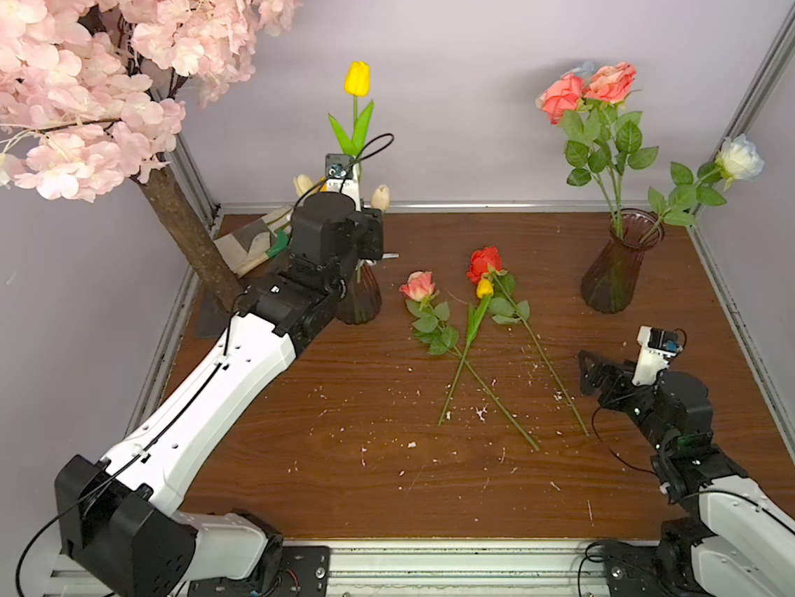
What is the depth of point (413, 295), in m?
1.043
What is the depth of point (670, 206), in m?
0.871
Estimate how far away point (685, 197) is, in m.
0.846
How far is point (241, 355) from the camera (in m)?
0.486
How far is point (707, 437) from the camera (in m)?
0.653
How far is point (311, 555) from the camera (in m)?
0.766
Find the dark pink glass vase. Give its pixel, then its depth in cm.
(609, 284), 101.7 cm
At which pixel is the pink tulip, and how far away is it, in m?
(462, 357), 0.969 m
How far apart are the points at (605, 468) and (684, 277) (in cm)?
47.8
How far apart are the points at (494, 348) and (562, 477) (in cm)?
25.7
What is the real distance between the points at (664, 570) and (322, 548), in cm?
48.6
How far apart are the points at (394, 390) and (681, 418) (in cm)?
48.3
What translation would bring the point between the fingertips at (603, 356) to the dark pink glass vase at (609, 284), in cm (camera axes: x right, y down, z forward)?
6.7, -11.4, 15.2
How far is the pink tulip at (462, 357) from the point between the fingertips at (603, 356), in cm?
25.4
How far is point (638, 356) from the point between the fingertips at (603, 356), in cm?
10.2
